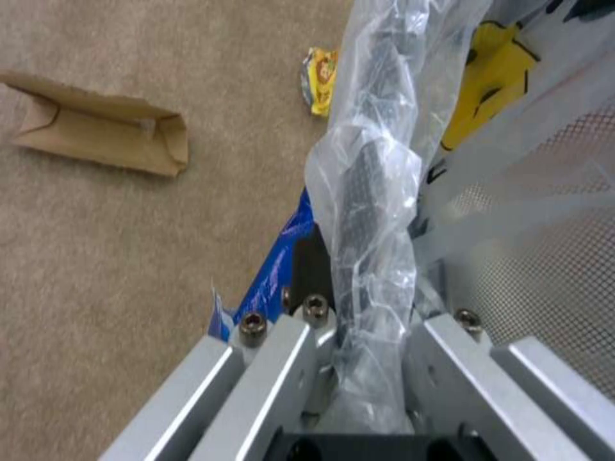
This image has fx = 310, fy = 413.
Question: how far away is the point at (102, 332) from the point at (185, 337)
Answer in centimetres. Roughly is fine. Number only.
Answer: 9

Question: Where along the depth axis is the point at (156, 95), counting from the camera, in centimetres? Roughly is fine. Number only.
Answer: 45

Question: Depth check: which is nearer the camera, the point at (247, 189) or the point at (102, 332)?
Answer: point at (102, 332)

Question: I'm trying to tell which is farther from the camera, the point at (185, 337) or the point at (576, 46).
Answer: point at (185, 337)

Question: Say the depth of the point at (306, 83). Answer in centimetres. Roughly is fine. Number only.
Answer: 49

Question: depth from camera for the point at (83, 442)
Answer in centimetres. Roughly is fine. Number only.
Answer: 33

